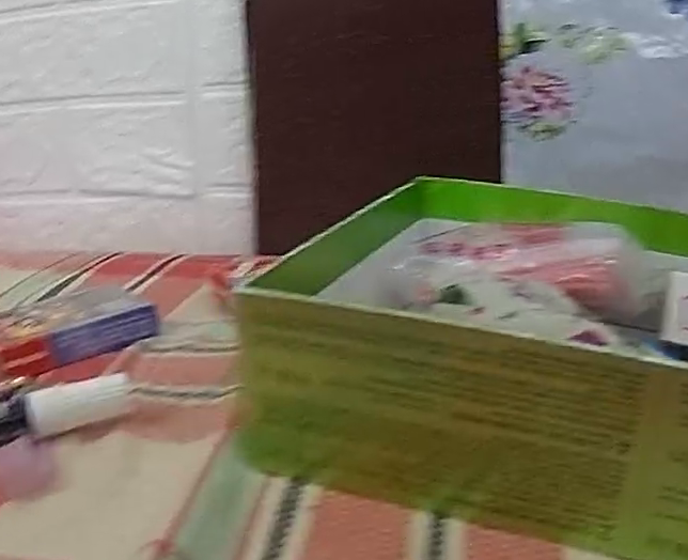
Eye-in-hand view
camera range to the white cap seen at (79, 406) (centimetres)	30
lens-to-green box seen at (652, 456) distance (centimetres)	22
which farther the spot at (585, 311) or the spot at (35, 473)	spot at (585, 311)
the spot at (263, 379) camera distance (centimetres)	27
the spot at (524, 390) depth (centimetres)	23
the spot at (587, 175) distance from viewpoint (centimetres)	51
